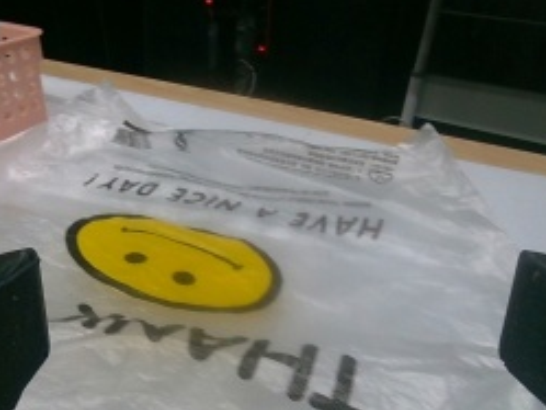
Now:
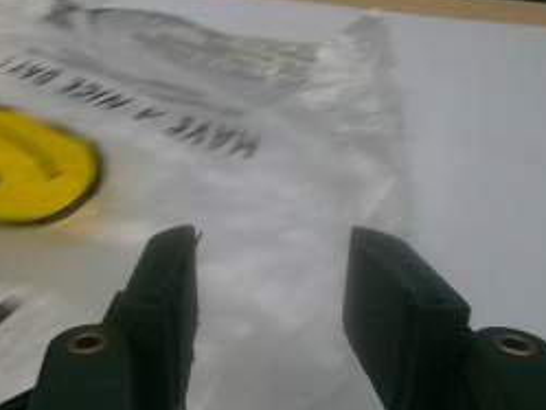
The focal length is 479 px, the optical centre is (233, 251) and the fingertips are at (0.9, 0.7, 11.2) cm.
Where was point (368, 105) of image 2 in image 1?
[451, 191]
